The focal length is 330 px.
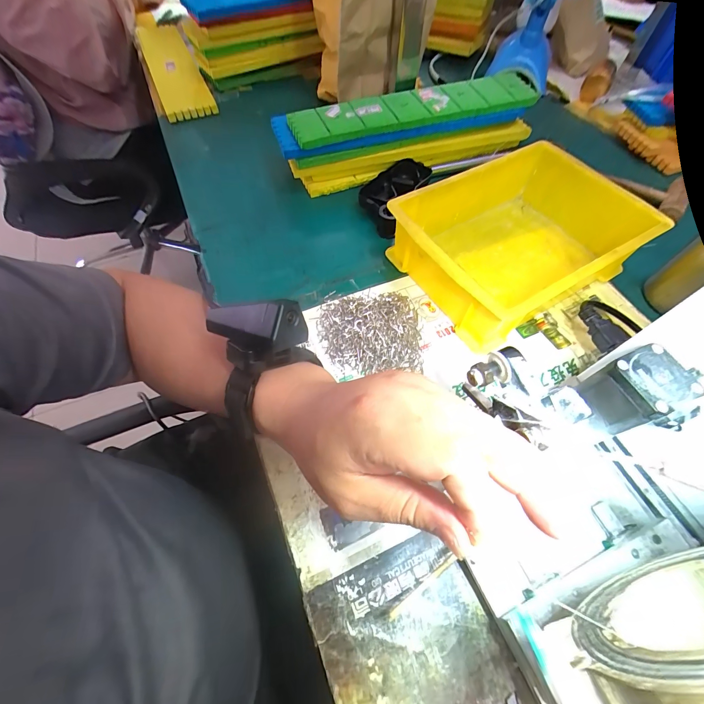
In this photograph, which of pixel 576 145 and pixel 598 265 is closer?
pixel 598 265

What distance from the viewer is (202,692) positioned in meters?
0.232

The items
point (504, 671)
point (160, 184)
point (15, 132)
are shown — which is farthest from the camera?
point (160, 184)

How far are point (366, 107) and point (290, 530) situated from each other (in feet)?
1.612

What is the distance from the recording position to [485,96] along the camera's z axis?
18.13 inches

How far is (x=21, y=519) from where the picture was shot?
0.616 feet

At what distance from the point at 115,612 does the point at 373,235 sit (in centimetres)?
41.7

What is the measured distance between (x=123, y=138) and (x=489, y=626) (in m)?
1.134

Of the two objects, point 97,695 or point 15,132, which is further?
point 15,132

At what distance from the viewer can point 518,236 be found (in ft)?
1.383

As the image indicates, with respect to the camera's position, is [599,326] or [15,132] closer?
[599,326]

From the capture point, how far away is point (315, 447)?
0.546ft

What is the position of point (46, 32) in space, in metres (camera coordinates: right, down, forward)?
(-0.551, -0.577, 0.597)

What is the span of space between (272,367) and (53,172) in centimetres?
101.3

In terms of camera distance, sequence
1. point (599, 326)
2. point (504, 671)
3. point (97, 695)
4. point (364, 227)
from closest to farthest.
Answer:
point (97, 695)
point (504, 671)
point (599, 326)
point (364, 227)

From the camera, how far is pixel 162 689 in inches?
8.39

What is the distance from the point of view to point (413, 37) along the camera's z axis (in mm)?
444

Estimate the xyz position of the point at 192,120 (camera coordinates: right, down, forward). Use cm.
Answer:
(-25.7, -37.3, 53.3)

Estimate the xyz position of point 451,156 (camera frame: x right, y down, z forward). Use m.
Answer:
(0.146, -0.288, 0.487)

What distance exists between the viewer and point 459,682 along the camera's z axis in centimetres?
21.8

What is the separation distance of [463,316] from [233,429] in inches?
13.62

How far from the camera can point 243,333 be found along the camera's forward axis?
21.6 cm

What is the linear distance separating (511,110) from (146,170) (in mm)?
850
